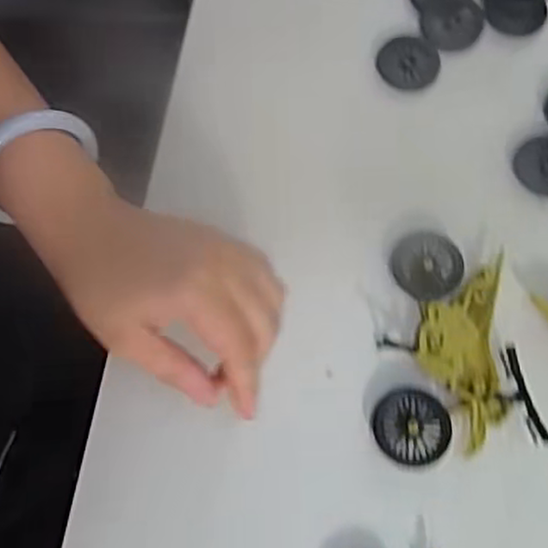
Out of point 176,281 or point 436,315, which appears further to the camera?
point 436,315

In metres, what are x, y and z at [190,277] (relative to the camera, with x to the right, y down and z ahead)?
(-0.035, 0.000, 0.286)

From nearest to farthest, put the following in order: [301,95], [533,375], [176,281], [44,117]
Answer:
[176,281] → [44,117] → [533,375] → [301,95]

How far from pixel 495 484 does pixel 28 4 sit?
0.567 metres

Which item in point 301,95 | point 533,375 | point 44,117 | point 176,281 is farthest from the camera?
point 301,95

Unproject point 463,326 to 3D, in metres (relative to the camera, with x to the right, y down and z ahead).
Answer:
(0.099, 0.025, 0.369)

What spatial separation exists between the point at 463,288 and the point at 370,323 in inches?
2.07

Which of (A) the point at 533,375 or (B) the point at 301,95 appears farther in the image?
(B) the point at 301,95

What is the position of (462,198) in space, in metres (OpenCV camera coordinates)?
(0.108, -0.045, 0.392)

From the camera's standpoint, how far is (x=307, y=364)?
1.225 feet

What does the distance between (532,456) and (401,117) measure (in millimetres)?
195

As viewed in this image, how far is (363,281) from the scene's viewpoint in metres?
0.385

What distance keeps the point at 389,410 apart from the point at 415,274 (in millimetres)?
73

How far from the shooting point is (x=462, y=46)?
1.336 feet

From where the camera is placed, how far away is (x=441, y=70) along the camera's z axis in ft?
1.329

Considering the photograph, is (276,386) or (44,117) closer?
(44,117)

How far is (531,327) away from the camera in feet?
1.210

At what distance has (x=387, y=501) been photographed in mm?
359

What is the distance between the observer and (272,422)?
0.370 m

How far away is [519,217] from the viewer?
15.28 inches

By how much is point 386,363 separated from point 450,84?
17.1cm

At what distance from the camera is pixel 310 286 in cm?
38.4

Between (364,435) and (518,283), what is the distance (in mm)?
114
